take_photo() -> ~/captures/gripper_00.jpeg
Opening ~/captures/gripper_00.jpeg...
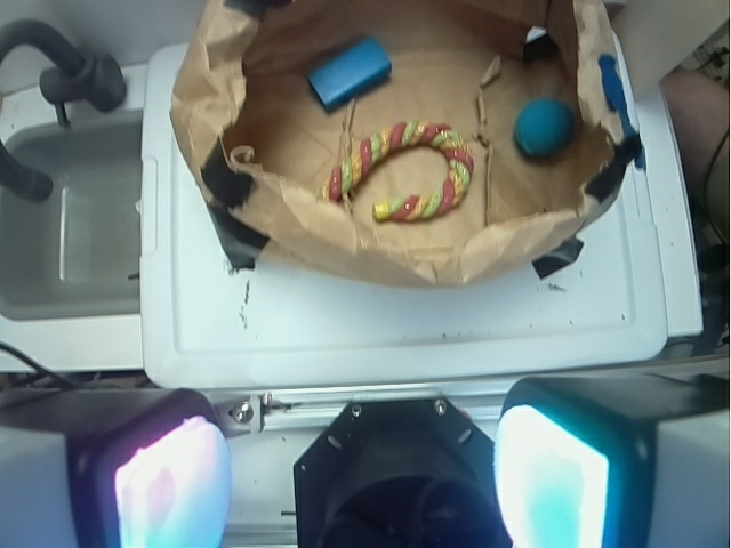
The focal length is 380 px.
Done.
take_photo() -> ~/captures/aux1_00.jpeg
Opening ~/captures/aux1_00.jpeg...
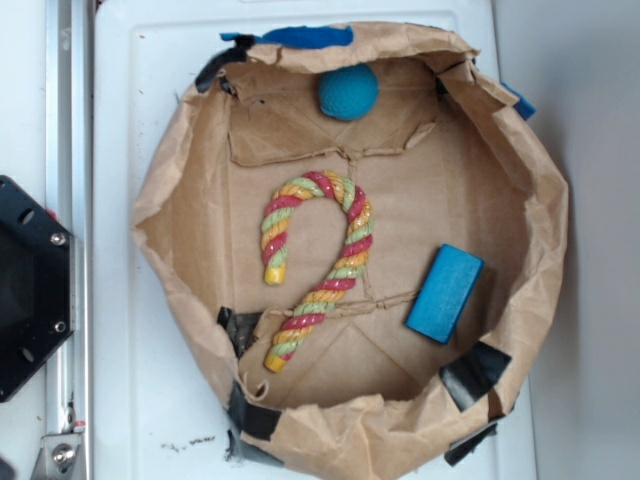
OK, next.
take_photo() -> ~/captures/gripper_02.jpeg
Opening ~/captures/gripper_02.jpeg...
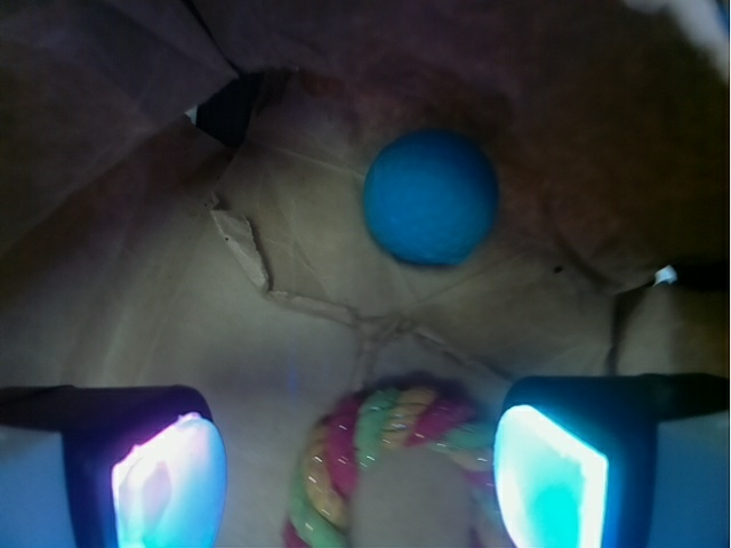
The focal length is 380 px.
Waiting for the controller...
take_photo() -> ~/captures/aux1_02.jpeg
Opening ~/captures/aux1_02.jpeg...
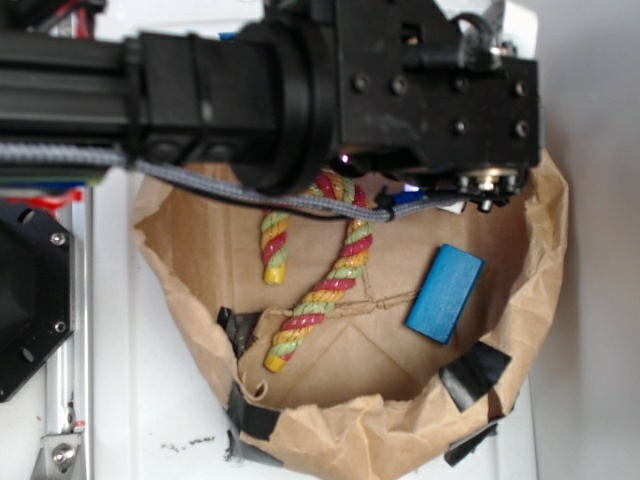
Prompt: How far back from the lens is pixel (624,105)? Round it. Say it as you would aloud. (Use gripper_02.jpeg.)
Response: eight centimetres

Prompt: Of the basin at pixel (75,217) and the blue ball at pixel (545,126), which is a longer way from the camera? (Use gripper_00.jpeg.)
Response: the basin

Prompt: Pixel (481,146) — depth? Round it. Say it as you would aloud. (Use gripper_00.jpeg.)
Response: twenty-nine centimetres

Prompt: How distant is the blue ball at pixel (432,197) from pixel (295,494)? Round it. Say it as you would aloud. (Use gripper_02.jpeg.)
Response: nine centimetres

